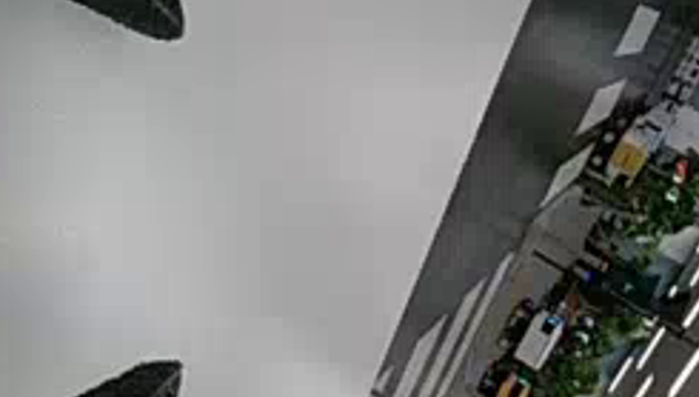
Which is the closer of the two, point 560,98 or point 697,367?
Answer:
point 560,98
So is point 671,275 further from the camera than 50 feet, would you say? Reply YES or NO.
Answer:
NO.
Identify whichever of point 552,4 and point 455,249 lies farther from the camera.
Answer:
point 455,249
